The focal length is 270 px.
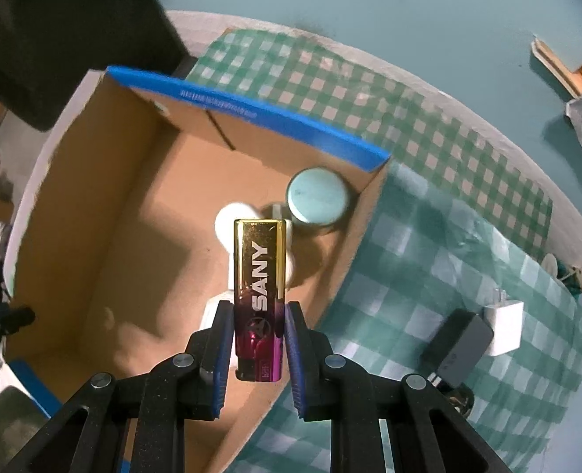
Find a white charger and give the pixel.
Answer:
[503,328]

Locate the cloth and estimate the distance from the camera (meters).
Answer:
(422, 265), 0.240 meters

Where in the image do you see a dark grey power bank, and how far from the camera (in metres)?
(459,348), 0.194 metres

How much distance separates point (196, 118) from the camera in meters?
0.20

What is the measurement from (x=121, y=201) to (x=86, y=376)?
209 mm

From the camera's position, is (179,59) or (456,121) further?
(179,59)

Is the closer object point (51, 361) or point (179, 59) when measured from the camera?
point (51, 361)

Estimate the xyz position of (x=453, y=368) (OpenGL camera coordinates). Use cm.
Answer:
(15.2, -11.7, -19.2)

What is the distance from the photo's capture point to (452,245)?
9.44 inches

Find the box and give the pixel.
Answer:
(93,243)

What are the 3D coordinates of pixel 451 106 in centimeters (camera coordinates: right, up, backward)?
(43.2, 33.8, -56.2)

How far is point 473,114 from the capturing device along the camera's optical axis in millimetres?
543

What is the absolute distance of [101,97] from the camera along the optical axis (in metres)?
0.16

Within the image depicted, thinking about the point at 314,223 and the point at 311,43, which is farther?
the point at 311,43

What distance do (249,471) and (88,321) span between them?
261 millimetres

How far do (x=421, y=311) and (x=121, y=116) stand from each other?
1.113ft

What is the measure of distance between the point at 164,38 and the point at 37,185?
2.614 ft

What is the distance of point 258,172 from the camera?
0.25 metres

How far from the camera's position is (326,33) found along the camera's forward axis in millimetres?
566

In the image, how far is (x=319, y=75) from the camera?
2.054 ft

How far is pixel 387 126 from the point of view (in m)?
0.58
